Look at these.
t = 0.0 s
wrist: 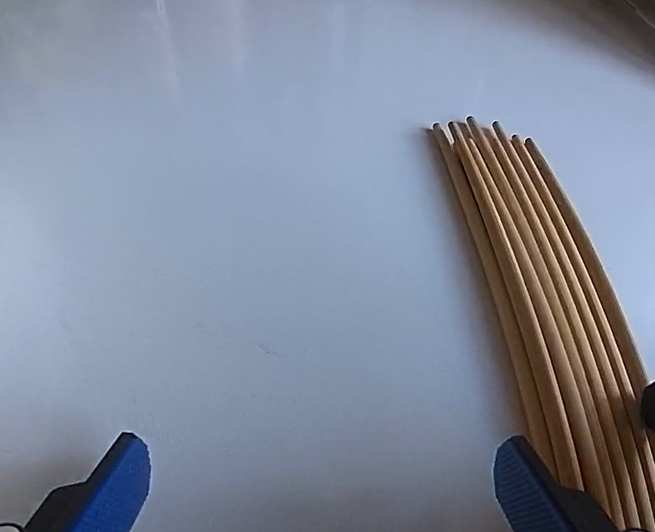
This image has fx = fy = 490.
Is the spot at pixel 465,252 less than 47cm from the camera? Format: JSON {"estimate": true}
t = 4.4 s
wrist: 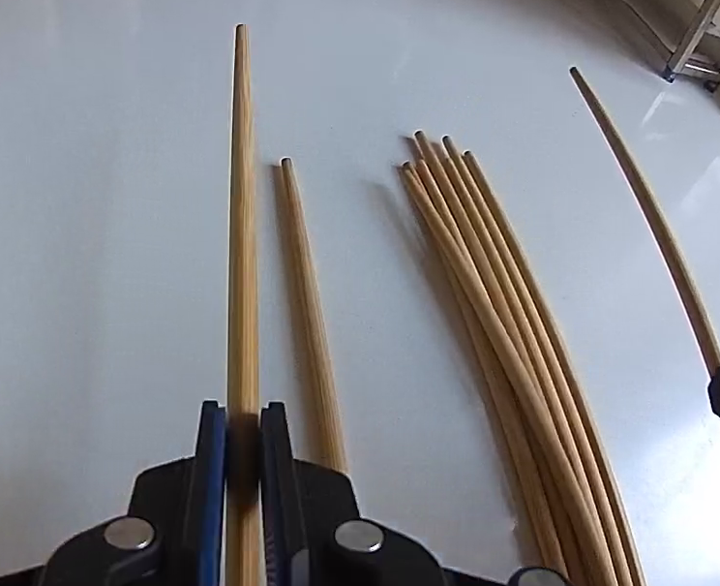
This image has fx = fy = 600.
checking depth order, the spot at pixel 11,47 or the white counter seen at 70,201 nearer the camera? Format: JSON {"estimate": "white counter seen at 70,201"}
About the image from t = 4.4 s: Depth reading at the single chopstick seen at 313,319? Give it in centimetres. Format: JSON {"estimate_cm": 20.9}
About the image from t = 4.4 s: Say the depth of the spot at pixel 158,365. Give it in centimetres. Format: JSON {"estimate_cm": 18.5}
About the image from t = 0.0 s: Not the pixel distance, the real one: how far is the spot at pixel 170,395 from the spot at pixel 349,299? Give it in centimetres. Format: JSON {"estimate_cm": 7.0}
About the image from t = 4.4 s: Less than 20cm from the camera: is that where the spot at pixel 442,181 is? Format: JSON {"estimate": false}
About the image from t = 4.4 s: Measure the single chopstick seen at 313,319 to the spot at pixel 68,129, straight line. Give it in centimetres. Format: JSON {"estimate_cm": 13.7}
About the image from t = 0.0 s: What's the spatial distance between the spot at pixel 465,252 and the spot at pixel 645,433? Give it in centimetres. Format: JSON {"estimate_cm": 10.1}
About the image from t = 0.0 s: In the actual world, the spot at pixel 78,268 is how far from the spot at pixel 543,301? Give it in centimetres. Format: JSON {"estimate_cm": 17.8}
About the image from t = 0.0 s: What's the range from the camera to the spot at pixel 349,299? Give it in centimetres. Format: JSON {"estimate_cm": 17.2}
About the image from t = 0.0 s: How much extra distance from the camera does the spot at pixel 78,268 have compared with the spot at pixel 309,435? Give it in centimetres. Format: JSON {"estimate_cm": 2.9}
